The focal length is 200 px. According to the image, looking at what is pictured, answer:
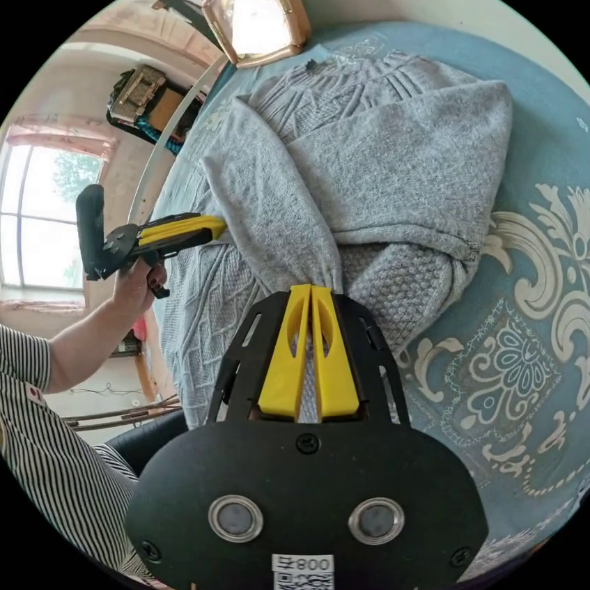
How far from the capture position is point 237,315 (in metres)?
0.31

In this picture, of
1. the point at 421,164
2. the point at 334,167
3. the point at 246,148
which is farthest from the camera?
the point at 246,148

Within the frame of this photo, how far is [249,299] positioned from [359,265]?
0.17 meters

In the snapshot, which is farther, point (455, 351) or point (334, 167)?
point (334, 167)

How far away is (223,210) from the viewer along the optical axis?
309mm

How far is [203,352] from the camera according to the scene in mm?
373

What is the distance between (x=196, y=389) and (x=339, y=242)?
422 millimetres

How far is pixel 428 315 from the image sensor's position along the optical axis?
0.15m

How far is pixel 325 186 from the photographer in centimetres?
21.7

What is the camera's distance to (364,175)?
0.19 m

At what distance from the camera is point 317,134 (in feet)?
0.73

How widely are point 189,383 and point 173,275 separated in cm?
28.1

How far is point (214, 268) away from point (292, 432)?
350 millimetres

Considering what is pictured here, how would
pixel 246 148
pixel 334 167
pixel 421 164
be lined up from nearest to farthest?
1. pixel 421 164
2. pixel 334 167
3. pixel 246 148

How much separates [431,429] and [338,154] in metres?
0.34

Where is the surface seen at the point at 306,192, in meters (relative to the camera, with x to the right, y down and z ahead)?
(0.013, -0.124, 0.221)

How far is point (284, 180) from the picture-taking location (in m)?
0.24

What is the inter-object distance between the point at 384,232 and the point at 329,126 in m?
0.18

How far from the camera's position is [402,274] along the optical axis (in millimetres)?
155

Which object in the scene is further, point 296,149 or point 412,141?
point 296,149

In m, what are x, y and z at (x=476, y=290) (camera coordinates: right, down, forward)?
(0.168, -0.004, 0.135)

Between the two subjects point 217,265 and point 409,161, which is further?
point 217,265

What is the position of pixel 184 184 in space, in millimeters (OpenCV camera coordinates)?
(-374, -363, 543)
